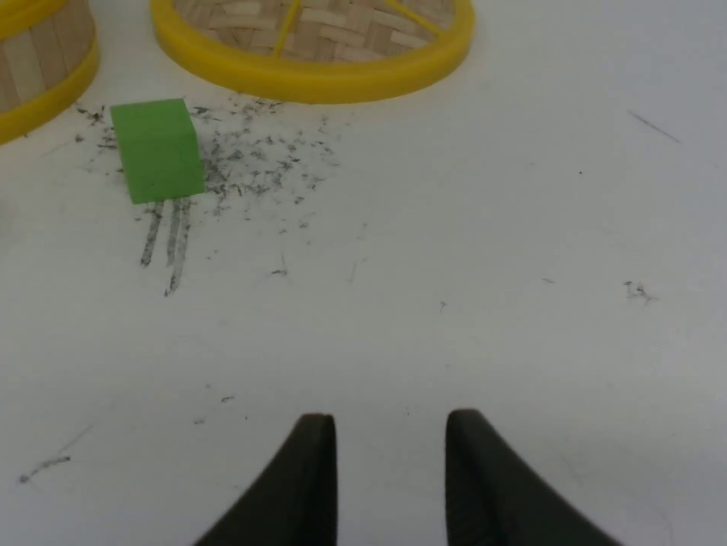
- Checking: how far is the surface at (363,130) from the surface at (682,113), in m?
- Around 0.208 m, point to point.
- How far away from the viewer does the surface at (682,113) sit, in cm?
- Roughly 44.2 cm.
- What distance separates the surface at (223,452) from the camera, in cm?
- It's about 24.0 cm away.
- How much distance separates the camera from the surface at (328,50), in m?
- About 0.422 m.
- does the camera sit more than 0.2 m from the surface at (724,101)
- yep
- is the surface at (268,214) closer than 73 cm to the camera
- yep
